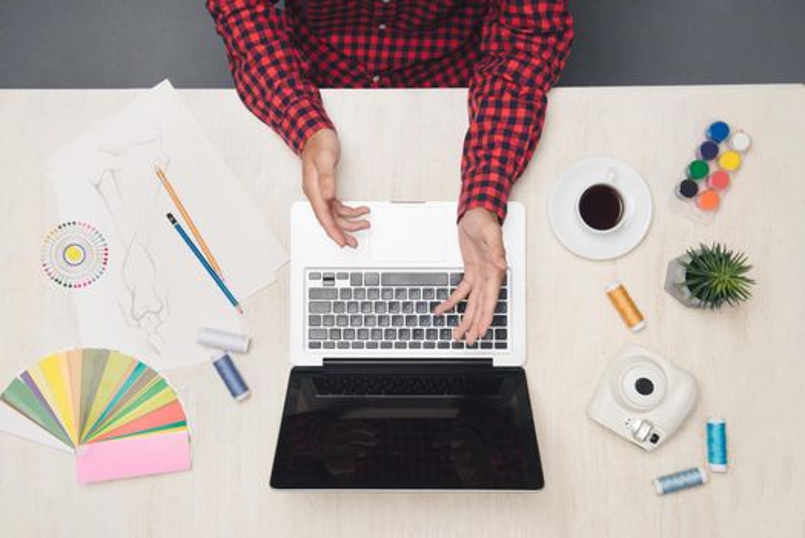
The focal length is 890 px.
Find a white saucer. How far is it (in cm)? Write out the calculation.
Pixel: (579, 229)
Endpoints: (555, 234), (644, 180)
Size in pixels = √((644 - 555)² + (234 - 180)²) = 104 px
Actual size ≈ 14.0 cm
Depth = focal length × actual size / size in pixels = 890 × 14.0 / 104 = 119.8 cm
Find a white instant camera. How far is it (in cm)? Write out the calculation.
Pixel: (642, 398)
Endpoints: (587, 408), (696, 392)
Size in pixels = √((696 - 587)² + (408 - 392)²) = 110 px
Actual size ≈ 14.2 cm
Depth = focal length × actual size / size in pixels = 890 × 14.2 / 110 = 114.9 cm
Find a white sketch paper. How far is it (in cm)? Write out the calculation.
Pixel: (146, 239)
Endpoints: (131, 103), (189, 361)
Size in pixels = √((189 - 131)² + (361 - 103)²) = 264 px
Actual size ≈ 35.7 cm
Depth = focal length × actual size / size in pixels = 890 × 35.7 / 264 = 120.4 cm
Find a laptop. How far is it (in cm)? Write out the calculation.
Pixel: (403, 363)
Endpoints: (360, 203), (437, 489)
Size in pixels = √((437 - 360)² + (489 - 203)²) = 296 px
Actual size ≈ 38.5 cm
Depth = focal length × actual size / size in pixels = 890 × 38.5 / 296 = 115.8 cm
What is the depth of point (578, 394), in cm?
118.0
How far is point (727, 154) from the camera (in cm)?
119.0
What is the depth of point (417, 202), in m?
1.20
